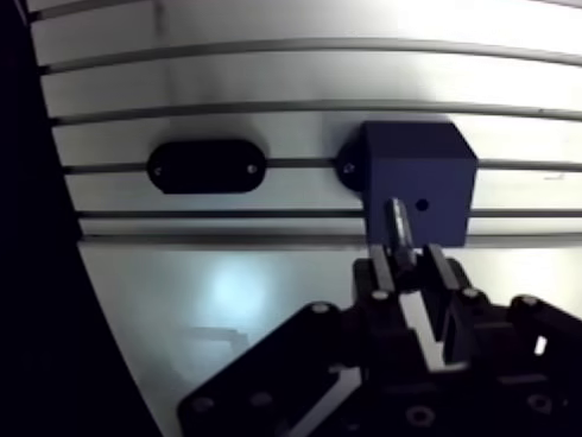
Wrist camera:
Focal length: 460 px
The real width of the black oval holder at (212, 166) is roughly 43 mm.
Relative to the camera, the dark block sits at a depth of 300 mm.
